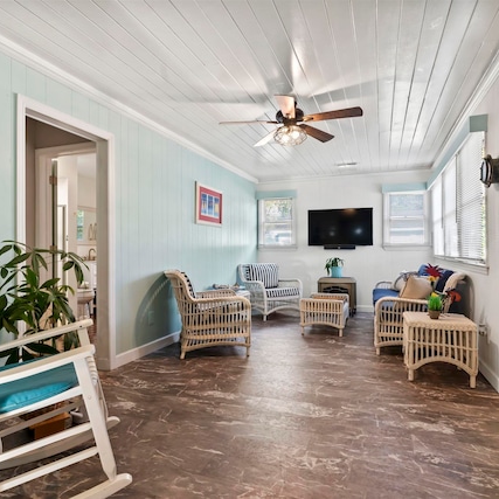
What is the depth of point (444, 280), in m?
3.70
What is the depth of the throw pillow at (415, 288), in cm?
355.9
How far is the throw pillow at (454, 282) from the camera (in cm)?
318.6
